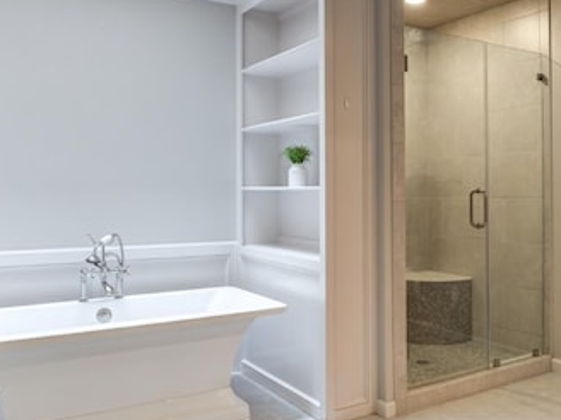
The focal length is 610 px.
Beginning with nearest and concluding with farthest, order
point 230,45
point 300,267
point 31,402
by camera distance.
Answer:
point 31,402
point 300,267
point 230,45

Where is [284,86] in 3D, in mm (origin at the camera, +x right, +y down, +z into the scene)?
(35, -829, 4059)

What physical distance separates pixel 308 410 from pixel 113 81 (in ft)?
7.12

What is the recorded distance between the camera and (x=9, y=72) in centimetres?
341

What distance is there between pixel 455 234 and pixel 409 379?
2.87ft

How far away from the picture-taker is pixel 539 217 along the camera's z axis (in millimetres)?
3789

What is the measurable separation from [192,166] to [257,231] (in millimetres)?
594

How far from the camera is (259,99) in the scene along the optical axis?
4059 millimetres

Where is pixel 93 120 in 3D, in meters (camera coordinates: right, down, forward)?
(-1.07, -0.52, 3.61)

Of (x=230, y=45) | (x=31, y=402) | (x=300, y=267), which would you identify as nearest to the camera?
(x=31, y=402)

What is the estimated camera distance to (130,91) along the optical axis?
146 inches

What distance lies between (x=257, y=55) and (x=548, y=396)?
9.00 ft

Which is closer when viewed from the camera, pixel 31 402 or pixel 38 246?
pixel 31 402

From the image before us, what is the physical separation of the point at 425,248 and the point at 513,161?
89cm

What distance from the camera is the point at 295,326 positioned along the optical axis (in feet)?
11.1

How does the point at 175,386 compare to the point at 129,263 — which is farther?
the point at 129,263

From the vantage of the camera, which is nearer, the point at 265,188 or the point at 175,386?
the point at 175,386

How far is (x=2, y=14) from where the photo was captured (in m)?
3.38

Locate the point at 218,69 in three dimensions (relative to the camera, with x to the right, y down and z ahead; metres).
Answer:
(-0.39, -0.91, 3.96)

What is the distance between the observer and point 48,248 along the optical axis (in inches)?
139

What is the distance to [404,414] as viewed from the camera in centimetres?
316

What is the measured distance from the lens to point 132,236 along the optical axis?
3.73 meters

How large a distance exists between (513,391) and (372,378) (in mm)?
914
